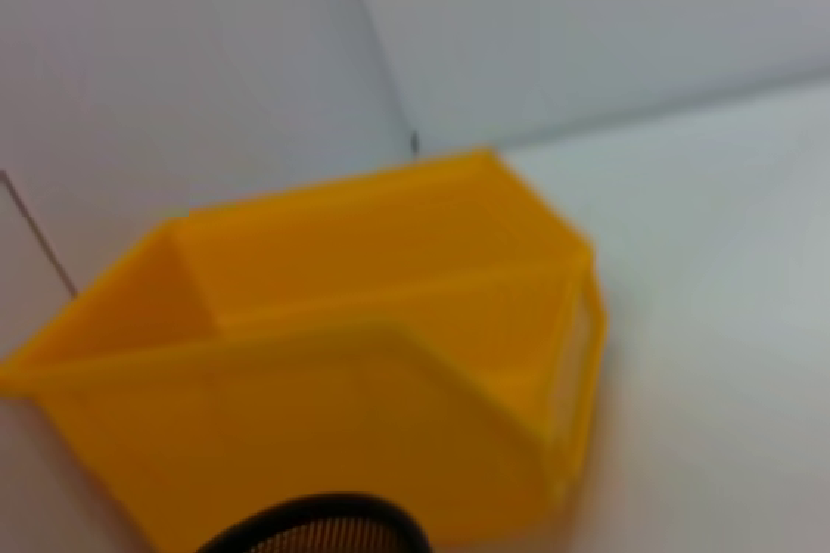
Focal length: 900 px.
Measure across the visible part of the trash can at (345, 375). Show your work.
Physical size ≈ 25.3 cm
Endpoints: (61, 435), (607, 320)
Apparent size = √((607 − 61)² + (435 − 320)²) = 558 px
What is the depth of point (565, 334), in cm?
38.6
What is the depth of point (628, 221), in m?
0.609
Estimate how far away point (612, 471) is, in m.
0.391
